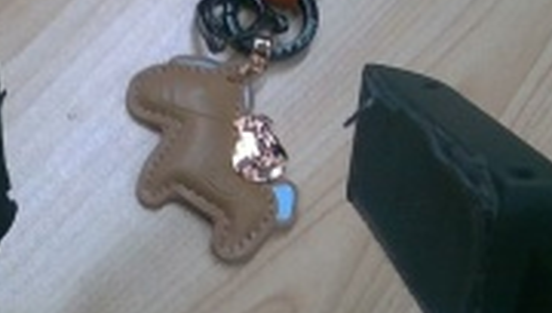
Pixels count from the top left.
pixel [38, 102]/pixel [535, 164] closer to camera - Pixel [535, 164]
the keychain located at [225, 136] z distance from camera - 18.0 cm
distance from camera to pixel [341, 81] - 19.9 cm
pixel [197, 234] depth - 17.5 cm
